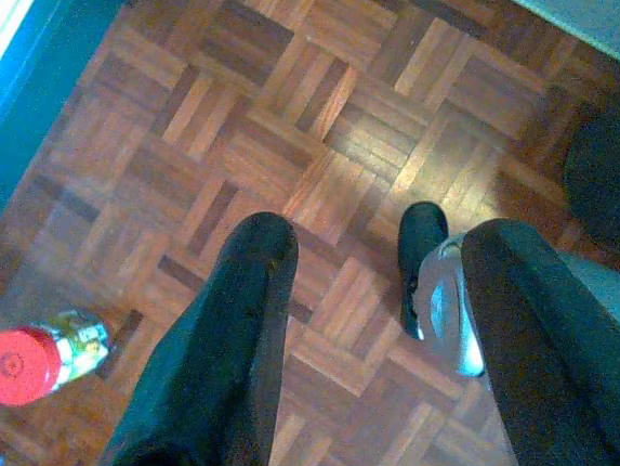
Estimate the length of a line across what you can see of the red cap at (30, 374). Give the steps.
Actual size ≈ 9.1 cm
Edges: (30, 328), (30, 401)
Size in pixels = 401 − 328 = 73 px
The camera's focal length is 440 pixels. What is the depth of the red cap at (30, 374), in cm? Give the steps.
Distance from the camera = focal length × actual size / size in pixels = 440 × 9.1 / 73 = 54.8 cm
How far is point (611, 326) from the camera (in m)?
0.064
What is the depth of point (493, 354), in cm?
8.9
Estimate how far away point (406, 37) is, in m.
0.640
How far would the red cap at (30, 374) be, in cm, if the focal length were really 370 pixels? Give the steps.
Distance from the camera = focal length × actual size / size in pixels = 370 × 9.1 / 73 = 46.1 cm
